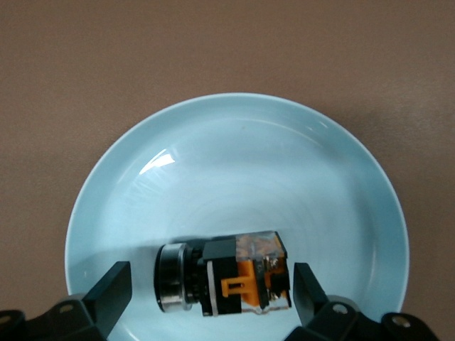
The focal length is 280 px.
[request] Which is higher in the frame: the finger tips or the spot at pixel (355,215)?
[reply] the spot at pixel (355,215)
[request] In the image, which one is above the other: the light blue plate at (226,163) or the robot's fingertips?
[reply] the light blue plate at (226,163)
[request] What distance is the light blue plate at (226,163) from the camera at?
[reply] 15.7 cm
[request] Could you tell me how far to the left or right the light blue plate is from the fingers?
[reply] right 0.8 cm
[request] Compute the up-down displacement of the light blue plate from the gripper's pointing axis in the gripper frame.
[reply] up 6.8 cm
